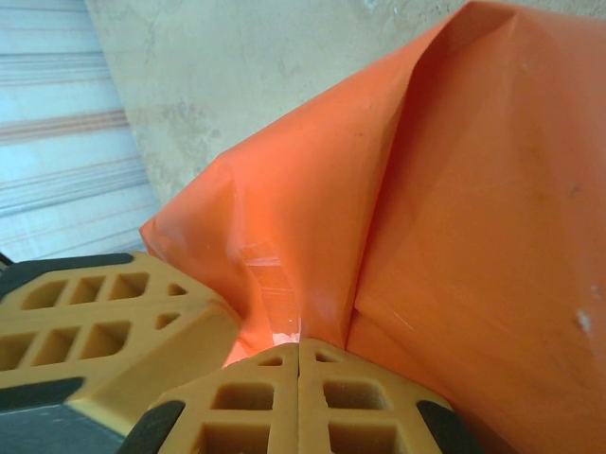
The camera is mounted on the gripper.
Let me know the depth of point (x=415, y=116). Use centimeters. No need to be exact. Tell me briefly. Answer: The depth of point (x=415, y=116) is 6 cm.
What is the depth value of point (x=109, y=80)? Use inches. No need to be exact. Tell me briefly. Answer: In this image, the depth of point (x=109, y=80) is roughly 25 in.
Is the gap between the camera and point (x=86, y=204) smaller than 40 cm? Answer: Nope
